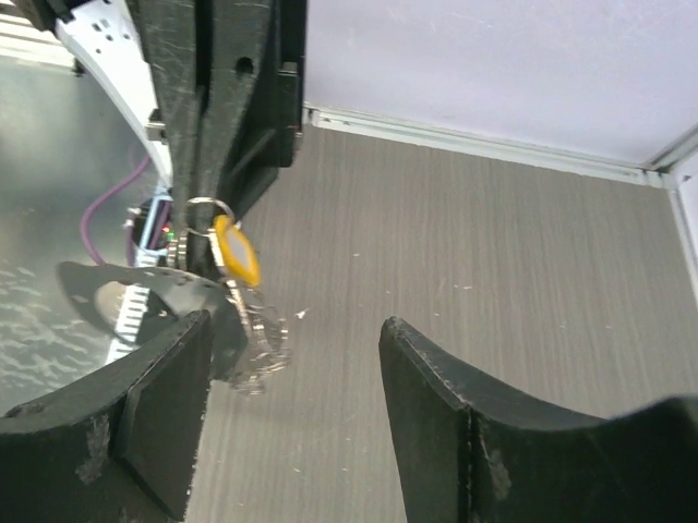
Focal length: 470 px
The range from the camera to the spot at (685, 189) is 87.0 cm.
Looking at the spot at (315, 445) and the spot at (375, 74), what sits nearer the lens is the spot at (315, 445).
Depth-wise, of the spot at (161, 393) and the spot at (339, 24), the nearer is the spot at (161, 393).
